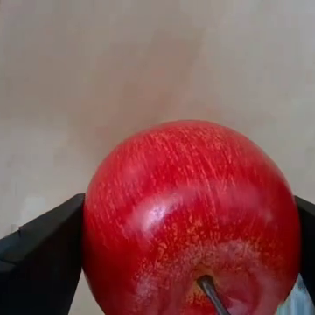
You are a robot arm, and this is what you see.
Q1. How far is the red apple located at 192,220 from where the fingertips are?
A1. 3.4 centimeters

